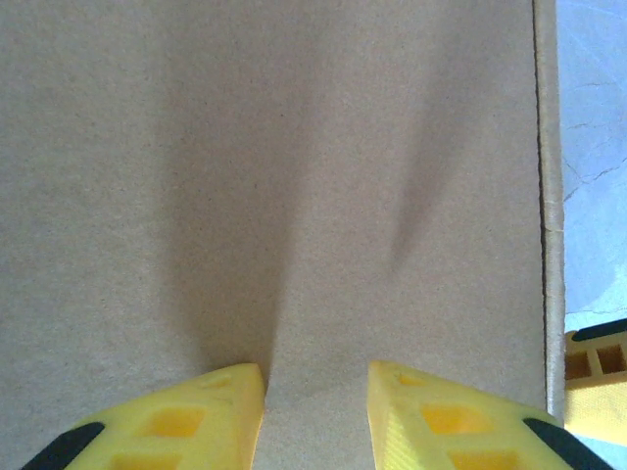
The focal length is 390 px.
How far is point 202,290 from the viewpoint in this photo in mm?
86

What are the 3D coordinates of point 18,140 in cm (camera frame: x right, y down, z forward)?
(-6.0, -2.0, 7.9)

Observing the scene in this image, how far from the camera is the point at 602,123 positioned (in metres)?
0.173

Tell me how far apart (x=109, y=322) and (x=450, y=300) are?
0.083 metres

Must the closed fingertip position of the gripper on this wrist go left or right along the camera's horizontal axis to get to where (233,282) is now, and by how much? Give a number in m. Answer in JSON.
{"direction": "left", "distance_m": 0.017}

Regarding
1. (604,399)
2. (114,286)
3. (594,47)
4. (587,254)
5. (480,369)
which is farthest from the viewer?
(587,254)

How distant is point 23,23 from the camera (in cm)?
7.9

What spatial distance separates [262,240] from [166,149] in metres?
0.029

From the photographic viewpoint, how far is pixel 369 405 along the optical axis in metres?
0.088

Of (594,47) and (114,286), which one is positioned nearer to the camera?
(114,286)

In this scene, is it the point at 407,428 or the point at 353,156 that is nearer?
the point at 407,428

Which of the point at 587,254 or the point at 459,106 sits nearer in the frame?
the point at 459,106

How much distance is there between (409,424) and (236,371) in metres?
0.038

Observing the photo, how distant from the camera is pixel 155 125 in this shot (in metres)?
0.085

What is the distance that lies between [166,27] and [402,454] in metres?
0.095

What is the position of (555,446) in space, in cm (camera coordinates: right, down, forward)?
(3.7, 3.1, 5.6)

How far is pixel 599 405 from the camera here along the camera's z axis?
0.134 metres

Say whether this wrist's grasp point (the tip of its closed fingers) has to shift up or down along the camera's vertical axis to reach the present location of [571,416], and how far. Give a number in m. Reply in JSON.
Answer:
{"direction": "down", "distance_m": 0.032}

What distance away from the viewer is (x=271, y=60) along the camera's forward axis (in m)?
0.088

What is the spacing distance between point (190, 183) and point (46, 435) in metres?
0.064

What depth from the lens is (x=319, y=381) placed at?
9.4 cm

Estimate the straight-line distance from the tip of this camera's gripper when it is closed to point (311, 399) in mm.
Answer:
6

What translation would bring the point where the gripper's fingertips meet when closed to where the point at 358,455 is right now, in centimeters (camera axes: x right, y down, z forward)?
(1.3, 2.4, 1.0)

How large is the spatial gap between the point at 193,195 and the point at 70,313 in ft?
0.121

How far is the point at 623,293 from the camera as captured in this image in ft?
0.661

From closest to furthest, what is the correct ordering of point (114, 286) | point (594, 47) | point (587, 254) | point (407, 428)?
point (407, 428)
point (114, 286)
point (594, 47)
point (587, 254)

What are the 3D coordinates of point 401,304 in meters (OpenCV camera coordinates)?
(0.024, 0.017, 0.097)
